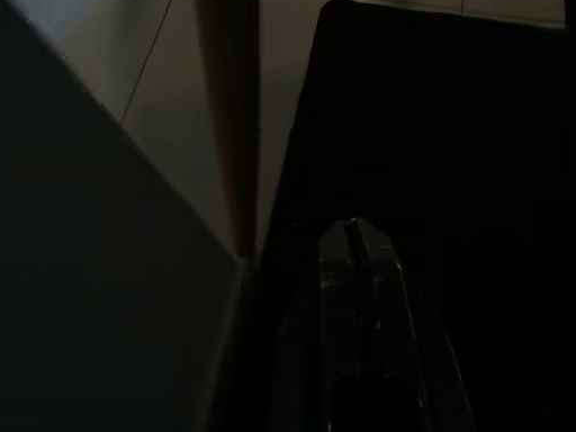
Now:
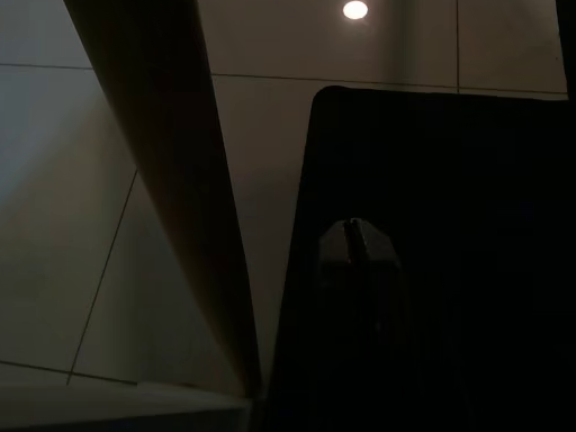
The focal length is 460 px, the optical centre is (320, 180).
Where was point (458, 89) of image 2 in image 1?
[462, 11]
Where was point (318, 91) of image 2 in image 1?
[326, 3]
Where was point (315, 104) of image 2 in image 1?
[322, 15]
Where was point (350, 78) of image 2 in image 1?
out of view
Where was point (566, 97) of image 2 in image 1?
[564, 26]
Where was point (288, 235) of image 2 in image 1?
[289, 130]
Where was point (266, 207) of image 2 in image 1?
[269, 104]
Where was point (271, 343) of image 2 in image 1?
[267, 224]
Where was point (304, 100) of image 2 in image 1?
[312, 11]
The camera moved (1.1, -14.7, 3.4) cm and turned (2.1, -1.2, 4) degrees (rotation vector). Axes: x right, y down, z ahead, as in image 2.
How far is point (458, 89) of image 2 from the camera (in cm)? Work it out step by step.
Same point in image 1: (462, 11)
Lens distortion: small
Corrected for the turn = (462, 11) rotated by (-2.1, 1.2, -4) degrees = (459, 19)
Parallax in y = 19 − 89 = -70 px
Pixels from centre = 19 − 180 = -161 px
Depth = (focal length × move down − pixels from centre × move ahead) / parallax = (460 × (-14.7) − (-161) × 3.4) / (-70) = (-6762 − (-547.4)) / (-70) = -6214.6 / (-70) = 88.8 cm
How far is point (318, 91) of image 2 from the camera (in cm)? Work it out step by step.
Same point in image 1: (326, 3)
Lens distortion: small
Corrected for the turn = (326, 3) rotated by (-2.1, 1.2, -4) degrees = (324, 22)
Parallax in y = 22 − 91 = -69 px
Pixels from centre = 22 − 180 = -158 px
Depth = (focal length × move down − pixels from centre × move ahead) / parallax = (460 × (-14.7) − (-158) × 3.4) / (-69) = (-6762 − (-537.2)) / (-69) = -6224.8 / (-69) = 90.2 cm
